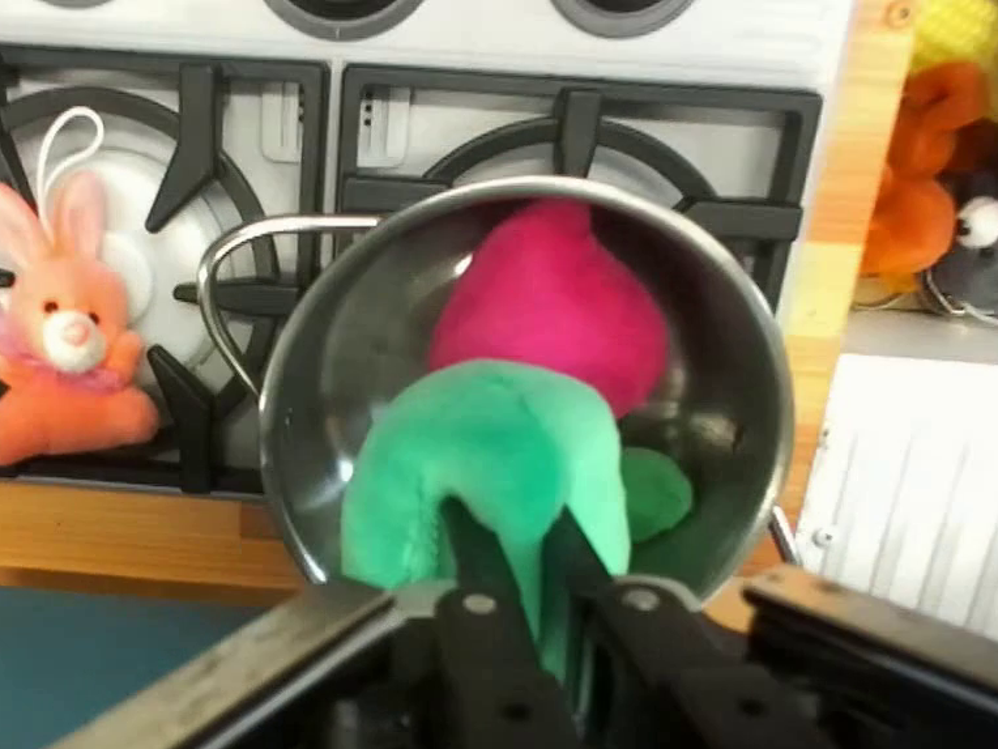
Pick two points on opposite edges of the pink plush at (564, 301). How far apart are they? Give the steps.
Physical size ≈ 5.6 cm
Edges: (462, 274), (666, 328)
Size in the image = √((666 − 462)² + (328 − 274)²) = 211 px
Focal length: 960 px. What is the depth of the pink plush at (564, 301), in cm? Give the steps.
Distance = focal length × physical size / size in the image = 960 × 5.6 / 211 = 25.5 cm
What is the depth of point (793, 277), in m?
0.30
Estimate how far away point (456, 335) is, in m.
0.25
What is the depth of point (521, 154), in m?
0.29
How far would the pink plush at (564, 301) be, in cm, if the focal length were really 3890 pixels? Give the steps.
Distance = focal length × physical size / size in the image = 3890 × 5.6 / 211 = 103.2 cm
